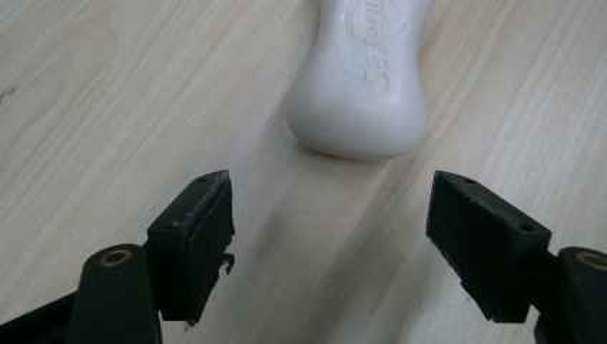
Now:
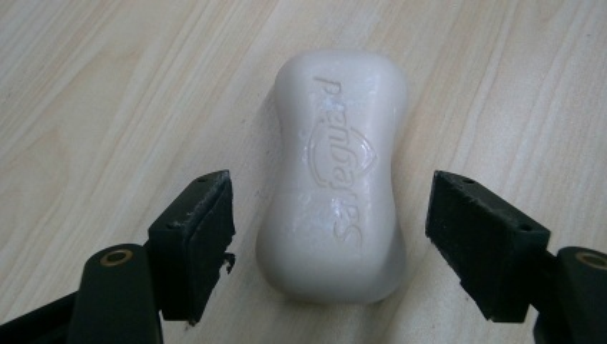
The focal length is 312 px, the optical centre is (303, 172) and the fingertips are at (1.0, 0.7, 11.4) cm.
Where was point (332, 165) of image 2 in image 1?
[367, 25]
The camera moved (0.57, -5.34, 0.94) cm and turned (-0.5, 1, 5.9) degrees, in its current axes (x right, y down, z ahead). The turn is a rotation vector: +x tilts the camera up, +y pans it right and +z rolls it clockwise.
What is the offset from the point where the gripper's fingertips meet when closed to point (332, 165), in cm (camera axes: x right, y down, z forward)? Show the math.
Same point in image 1: (367, 25)
Lens distortion: small
Corrected for the turn = (367, 25) rotated by (0.5, -1, -5.9) degrees = (346, 17)
Shift in y = 17 - 165 = -148 px
Pixels from centre = 17 - 172 = -155 px
Depth = (focal length · move down - pixels from centre · move ahead) / shift = (312 · (-5.34) - (-155) · 0.94) / (-148) = (-1666.08 - (-145.7)) / (-148) = -1520.38 / (-148) = 10.3 cm
Right of the camera = (x - centre x) · depth / focal length = (332 - 303) · 10.3 / 312 = 1.0 cm
Down from the camera = (y - centre y) · depth / focal length = (165 - 172) · 10.3 / 312 = -0.2 cm
Offset = (right, down, depth) - fingertips = (1.0, -0.2, 10.3) - (1.0, 0.7, 11.4) = (0.0, -0.9, -1.1) cm
Between the fingers? maybe
